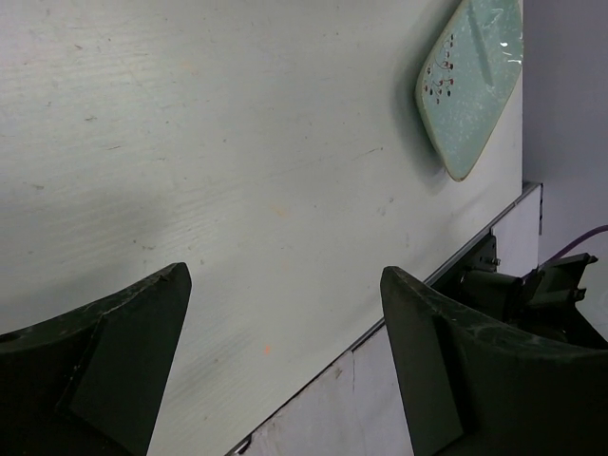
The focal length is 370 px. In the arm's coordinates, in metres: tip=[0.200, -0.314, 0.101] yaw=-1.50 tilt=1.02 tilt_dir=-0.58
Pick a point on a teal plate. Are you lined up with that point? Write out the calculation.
Teal plate: at (471, 68)
Going straight down, the gripper lands at: (183, 247)
Offset right in the image ≈ 0.316 m
Offset up in the image ≈ 0.153 m
Image right, in the arm's axes = (cos(yaw), sin(yaw)) = (cos(-1.50), sin(-1.50)) = (0.071, -0.997)
Image up, in the arm's axes = (-sin(yaw), cos(yaw)) = (0.997, 0.071)
Move = offset right · image right + offset up · image up = 0.316 · (0.071, -0.997) + 0.153 · (0.997, 0.071) = (0.175, -0.304) m
New position = tip + move = (0.200, -0.314) + (0.175, -0.304) = (0.375, -0.618) m
Length of the move = √(0.175² + (-0.304)²) = 0.351 m
Lined up (within 0.02 m)? 0.351 ≥ 0.02, so no
